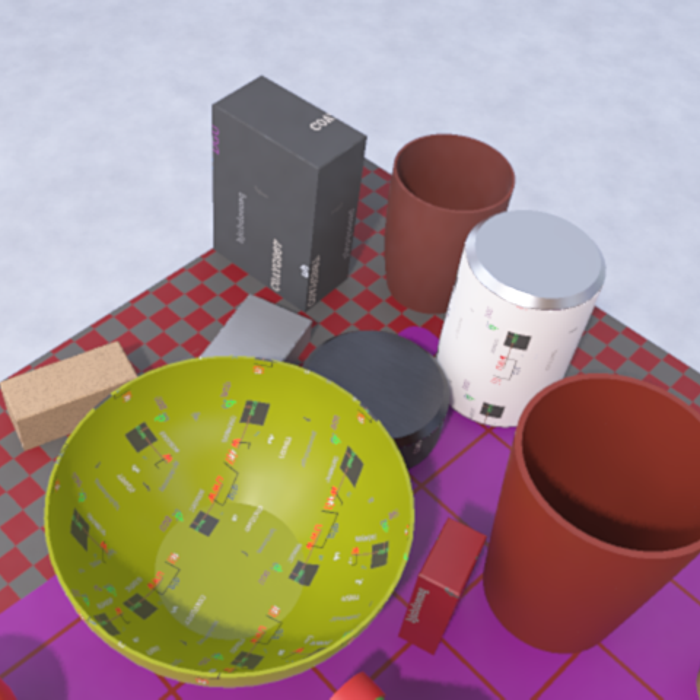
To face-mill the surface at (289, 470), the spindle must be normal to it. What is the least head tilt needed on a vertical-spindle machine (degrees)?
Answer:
roughly 45 deg
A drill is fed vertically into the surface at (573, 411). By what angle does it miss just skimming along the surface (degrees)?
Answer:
roughly 5 deg
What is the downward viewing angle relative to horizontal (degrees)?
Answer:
roughly 49 deg
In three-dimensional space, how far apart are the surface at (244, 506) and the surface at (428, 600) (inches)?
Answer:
roughly 4.7 inches
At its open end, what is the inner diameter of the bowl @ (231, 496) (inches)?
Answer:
roughly 6.5 inches
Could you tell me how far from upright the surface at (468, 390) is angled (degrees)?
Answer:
roughly 0 deg
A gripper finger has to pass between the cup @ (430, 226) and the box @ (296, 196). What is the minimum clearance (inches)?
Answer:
roughly 0.7 inches
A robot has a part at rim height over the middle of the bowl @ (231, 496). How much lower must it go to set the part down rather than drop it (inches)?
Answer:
roughly 2.7 inches
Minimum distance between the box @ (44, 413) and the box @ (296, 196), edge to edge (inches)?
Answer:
roughly 4.5 inches
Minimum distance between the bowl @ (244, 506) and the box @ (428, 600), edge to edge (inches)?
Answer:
roughly 0.3 inches
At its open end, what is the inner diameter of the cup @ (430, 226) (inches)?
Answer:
roughly 2.7 inches
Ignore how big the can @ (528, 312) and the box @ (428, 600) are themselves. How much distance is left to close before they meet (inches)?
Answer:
roughly 4.3 inches
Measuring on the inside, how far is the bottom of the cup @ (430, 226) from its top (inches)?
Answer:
roughly 3.6 inches
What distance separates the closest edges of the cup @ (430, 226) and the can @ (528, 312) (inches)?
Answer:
roughly 0.6 inches
